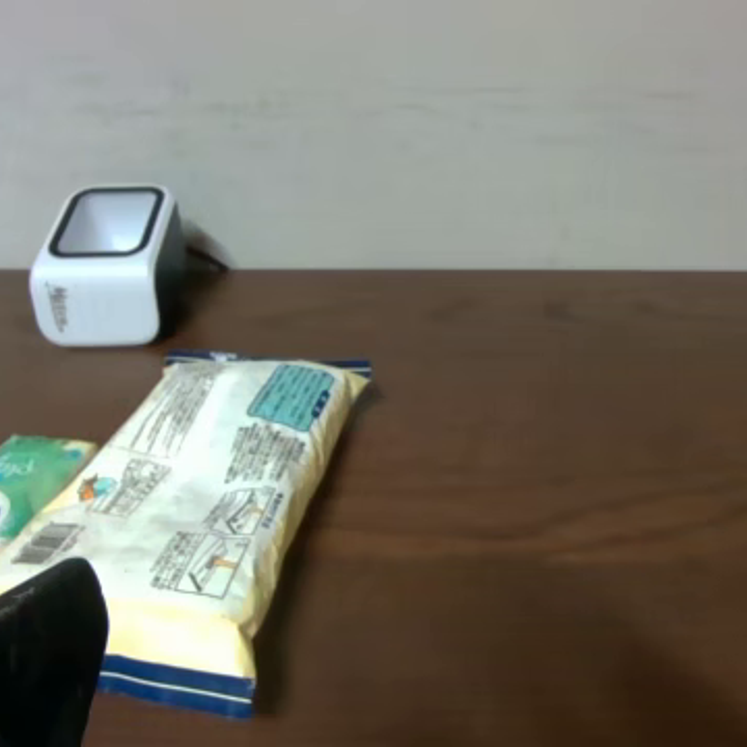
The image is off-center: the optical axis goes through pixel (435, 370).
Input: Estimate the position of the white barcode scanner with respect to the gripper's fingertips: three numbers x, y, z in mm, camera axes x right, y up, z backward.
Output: (-228, 104, -370)
